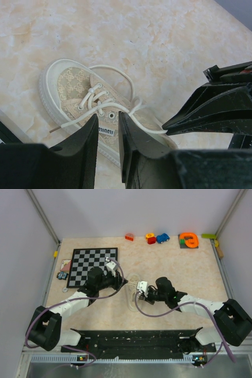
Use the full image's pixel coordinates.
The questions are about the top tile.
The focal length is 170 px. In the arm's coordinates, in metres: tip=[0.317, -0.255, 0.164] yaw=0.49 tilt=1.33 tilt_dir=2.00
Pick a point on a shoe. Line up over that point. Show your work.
Shoe: pixel (70, 84)
Where the gripper would land: (89, 144)
Error right in the picture ≈ -0.039 m
Error up in the picture ≈ 0.081 m
Picture right, in the arm's axes = (cos(yaw), sin(yaw)) = (cos(0.49), sin(0.49)) = (0.882, 0.471)
Picture up, in the arm's axes = (-sin(yaw), cos(yaw)) = (-0.471, 0.882)
Move = error right × picture right + error up × picture up = -0.039 × (0.882, 0.471) + 0.081 × (-0.471, 0.882) = (-0.073, 0.053) m
Target = tip + move = (0.317, -0.255) + (-0.073, 0.053) = (0.244, -0.202) m
Length of the move = √((-0.073)² + 0.053²) = 0.090 m
Lined up to begin with (within 0.02 m)? 0.090 ≥ 0.02, so no
